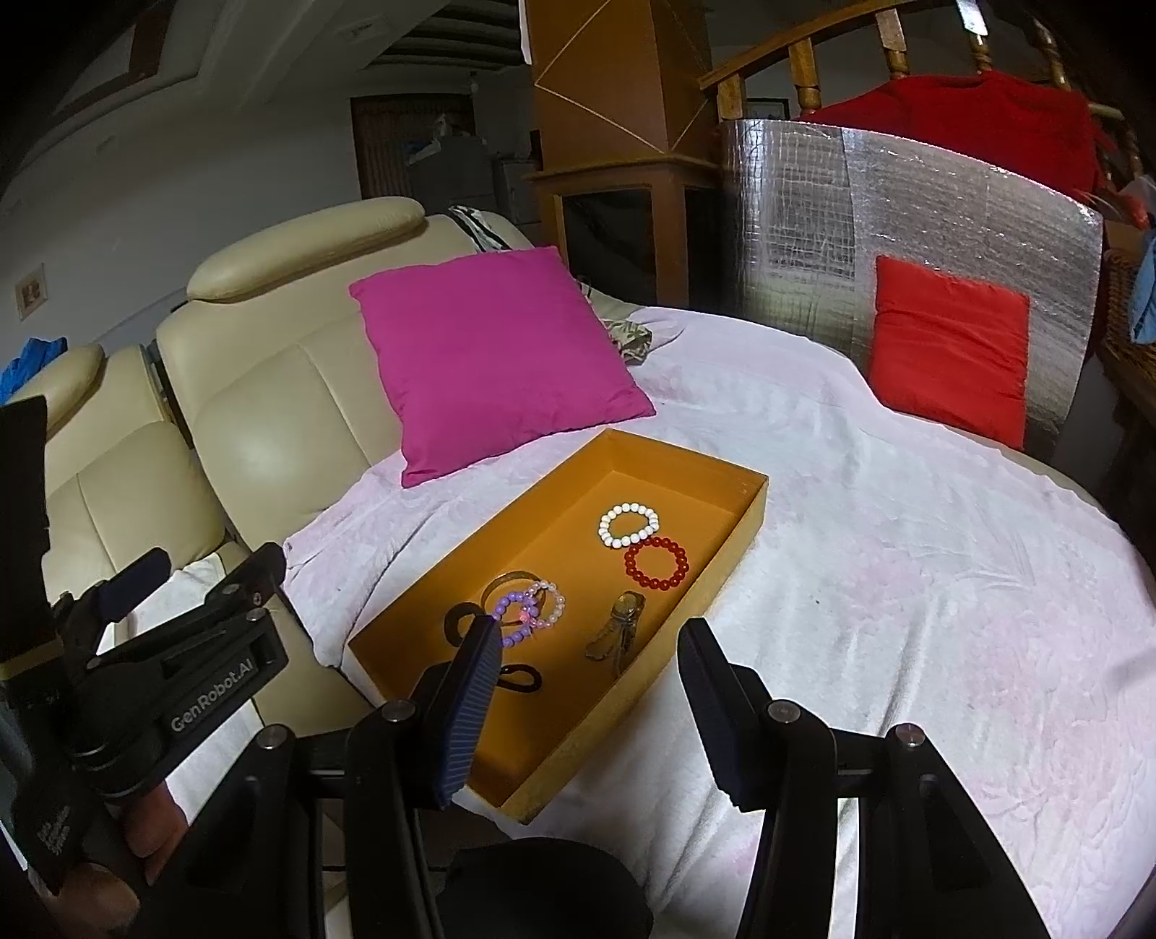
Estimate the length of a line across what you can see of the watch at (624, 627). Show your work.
Actual size ~ 6.4 cm
Edges: (604, 660), (644, 597)
Size in pixels = sqrt((644 - 604)**2 + (660 - 597)**2) = 75 px
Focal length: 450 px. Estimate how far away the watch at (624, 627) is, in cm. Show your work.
Depth = focal length * actual size / size in pixels = 450 * 6.4 / 75 = 38.4 cm
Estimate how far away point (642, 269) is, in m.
0.995
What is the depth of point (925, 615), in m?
0.316
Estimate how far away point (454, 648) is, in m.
0.369
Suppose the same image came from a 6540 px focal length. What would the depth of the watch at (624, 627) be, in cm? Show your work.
Depth = focal length * actual size / size in pixels = 6540 * 6.4 / 75 = 558.1 cm
